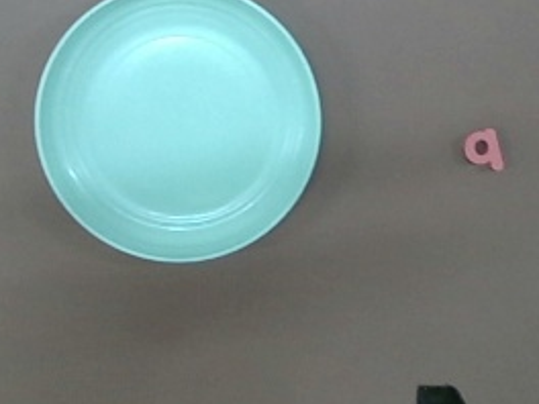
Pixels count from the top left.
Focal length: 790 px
Input: Give your best guess for how wide the green plate is. In cm, please. Just the number.
Output: 19.6
Input: For this image, determine the depth of the green plate. In cm, please. Just the number.
Output: 56.9
